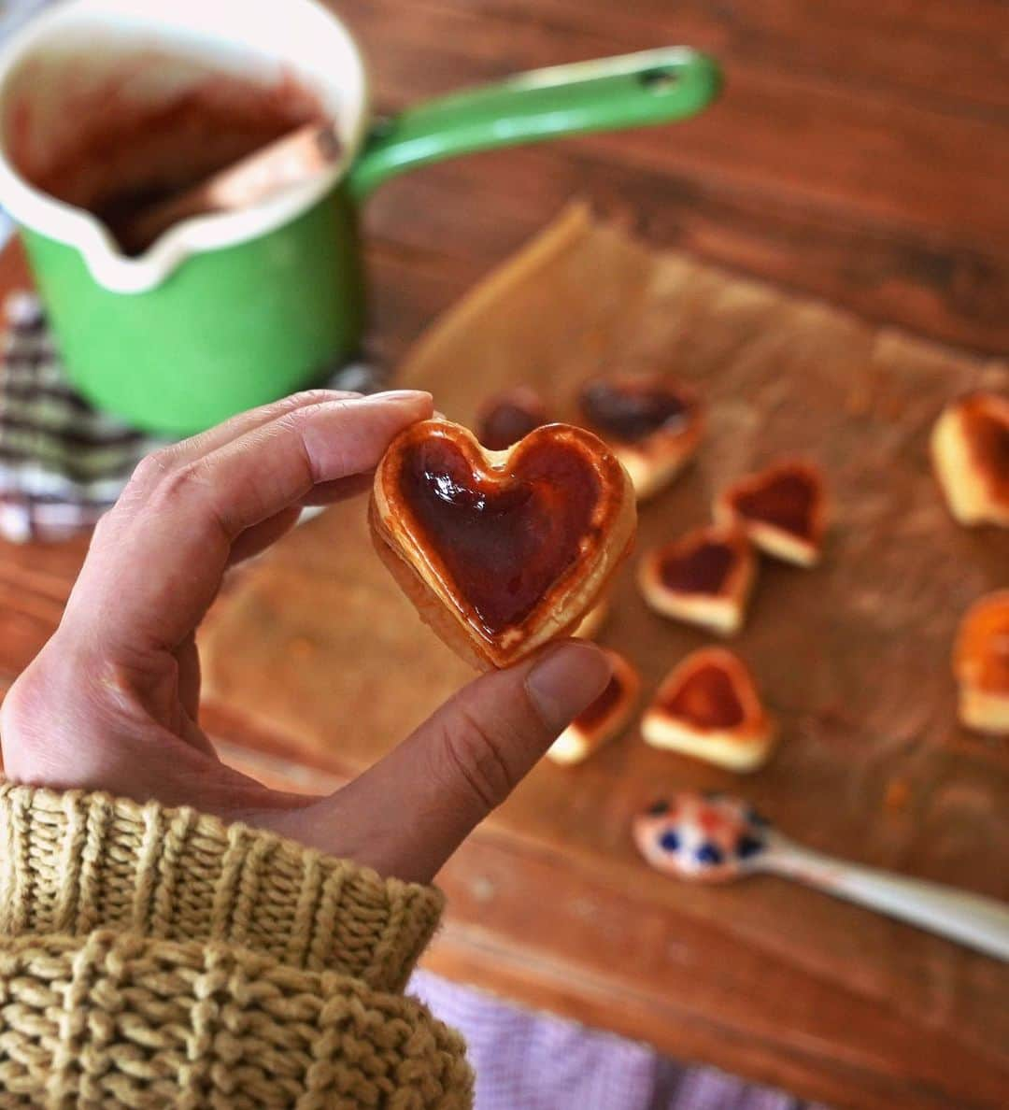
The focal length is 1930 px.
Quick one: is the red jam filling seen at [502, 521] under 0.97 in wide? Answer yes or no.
no
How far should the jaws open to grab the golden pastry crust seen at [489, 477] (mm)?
Just about 52 mm.
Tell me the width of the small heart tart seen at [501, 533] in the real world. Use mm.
It measures about 52 mm.
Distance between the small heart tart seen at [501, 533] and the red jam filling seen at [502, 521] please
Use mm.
My estimate is 2 mm.
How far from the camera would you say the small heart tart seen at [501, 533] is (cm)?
I'd estimate 38.9 cm.
